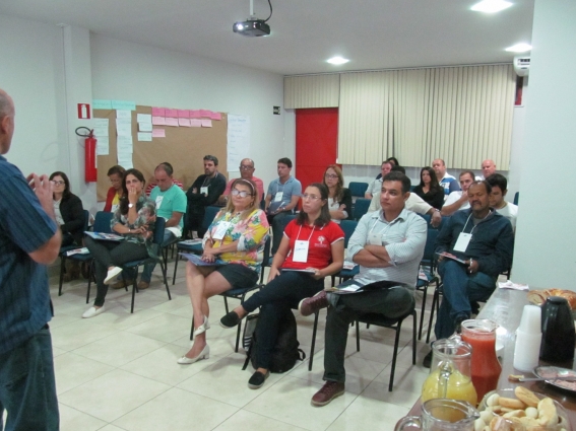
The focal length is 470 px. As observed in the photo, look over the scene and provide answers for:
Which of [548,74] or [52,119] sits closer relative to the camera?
[548,74]

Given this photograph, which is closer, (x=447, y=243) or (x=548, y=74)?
(x=548, y=74)

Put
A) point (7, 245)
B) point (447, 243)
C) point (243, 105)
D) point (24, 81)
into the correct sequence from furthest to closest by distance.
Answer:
point (243, 105) → point (24, 81) → point (447, 243) → point (7, 245)

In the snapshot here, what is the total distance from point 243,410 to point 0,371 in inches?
54.3

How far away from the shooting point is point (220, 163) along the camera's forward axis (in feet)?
23.5

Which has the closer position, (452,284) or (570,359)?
(570,359)

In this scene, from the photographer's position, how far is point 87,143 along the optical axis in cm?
507

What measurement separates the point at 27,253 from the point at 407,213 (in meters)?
2.16

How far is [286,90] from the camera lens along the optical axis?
336 inches

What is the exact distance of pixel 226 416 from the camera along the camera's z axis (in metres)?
2.46

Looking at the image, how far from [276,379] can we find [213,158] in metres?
3.64

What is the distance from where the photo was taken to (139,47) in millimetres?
5761

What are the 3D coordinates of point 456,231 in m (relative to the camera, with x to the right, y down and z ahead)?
(1.16, 0.11, 3.29)

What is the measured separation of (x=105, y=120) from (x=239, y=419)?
13.4ft

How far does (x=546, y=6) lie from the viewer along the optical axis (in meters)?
2.79

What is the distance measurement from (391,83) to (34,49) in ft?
16.8

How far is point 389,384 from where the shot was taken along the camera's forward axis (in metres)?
2.75

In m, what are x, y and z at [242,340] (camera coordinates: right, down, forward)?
(-0.31, 0.84, 3.18)

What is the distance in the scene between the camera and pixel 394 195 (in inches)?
112

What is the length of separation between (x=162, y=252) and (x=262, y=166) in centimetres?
376

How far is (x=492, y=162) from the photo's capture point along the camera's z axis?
5.99 metres

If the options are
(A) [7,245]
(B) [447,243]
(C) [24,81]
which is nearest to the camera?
(A) [7,245]

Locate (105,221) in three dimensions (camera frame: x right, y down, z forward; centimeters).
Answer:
(-177, 6, 457)
